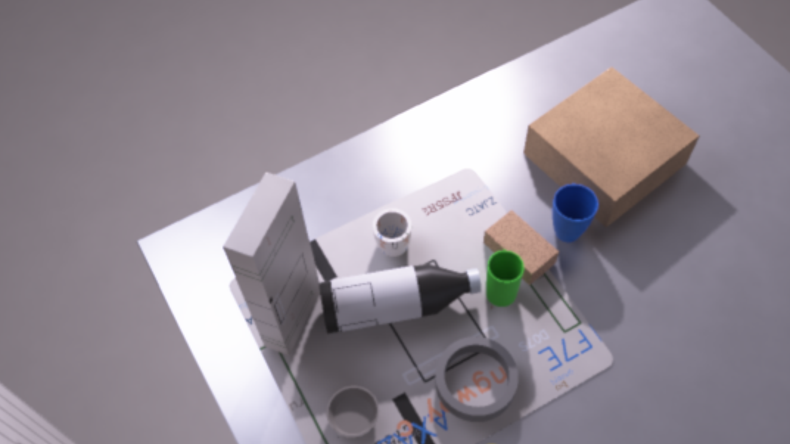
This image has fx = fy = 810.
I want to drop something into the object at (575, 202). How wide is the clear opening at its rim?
5.2 centimetres

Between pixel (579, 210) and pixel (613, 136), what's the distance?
11.0 centimetres

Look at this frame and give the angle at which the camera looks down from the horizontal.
58 degrees

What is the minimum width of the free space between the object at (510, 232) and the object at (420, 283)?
4.8 centimetres

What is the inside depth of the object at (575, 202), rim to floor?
6.9 centimetres

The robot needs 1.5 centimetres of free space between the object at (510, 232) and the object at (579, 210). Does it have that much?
yes

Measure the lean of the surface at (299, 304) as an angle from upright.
0 degrees

